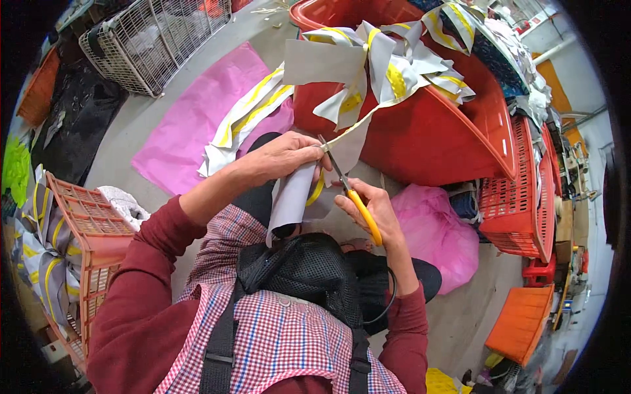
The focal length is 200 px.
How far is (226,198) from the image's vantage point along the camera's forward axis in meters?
0.260

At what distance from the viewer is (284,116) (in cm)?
76.3

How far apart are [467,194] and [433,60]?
1.933 ft

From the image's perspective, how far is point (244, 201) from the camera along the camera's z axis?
0.403 metres

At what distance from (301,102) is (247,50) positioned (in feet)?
1.803

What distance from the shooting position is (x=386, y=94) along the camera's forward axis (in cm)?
31.3

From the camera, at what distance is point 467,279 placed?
75.2 cm

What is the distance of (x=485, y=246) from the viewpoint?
1.028 meters

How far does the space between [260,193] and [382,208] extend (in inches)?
9.30

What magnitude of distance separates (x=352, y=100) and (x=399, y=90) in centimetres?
20.4

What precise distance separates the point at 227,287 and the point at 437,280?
52.2 centimetres

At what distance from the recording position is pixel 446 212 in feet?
2.543

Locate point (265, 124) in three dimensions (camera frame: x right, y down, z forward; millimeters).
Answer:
(-194, -314, 798)

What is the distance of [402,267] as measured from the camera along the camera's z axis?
0.300 metres

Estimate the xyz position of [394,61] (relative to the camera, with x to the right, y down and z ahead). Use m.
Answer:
(0.163, -0.271, 0.303)

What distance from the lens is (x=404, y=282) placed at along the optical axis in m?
0.304

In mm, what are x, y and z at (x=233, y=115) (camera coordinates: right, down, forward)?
(-340, -365, 785)

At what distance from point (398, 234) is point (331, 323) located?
170mm
